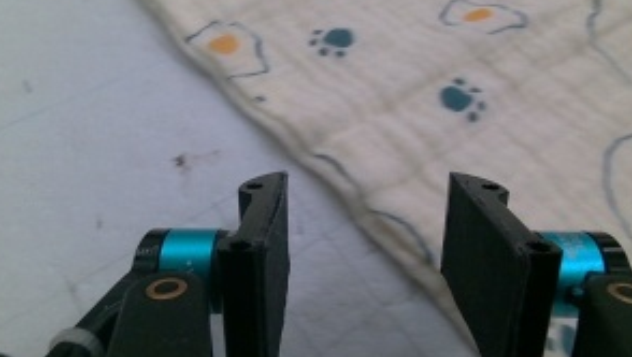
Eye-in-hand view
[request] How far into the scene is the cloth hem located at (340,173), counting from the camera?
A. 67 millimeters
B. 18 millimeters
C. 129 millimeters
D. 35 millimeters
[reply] C
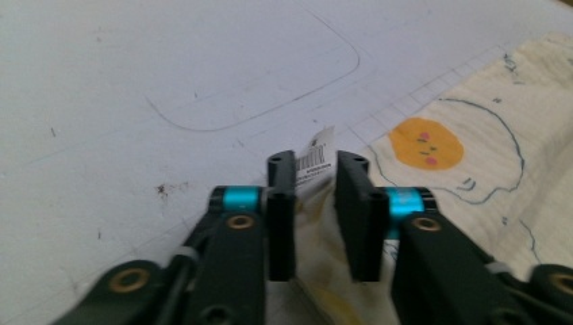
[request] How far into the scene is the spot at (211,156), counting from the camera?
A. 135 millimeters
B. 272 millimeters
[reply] A
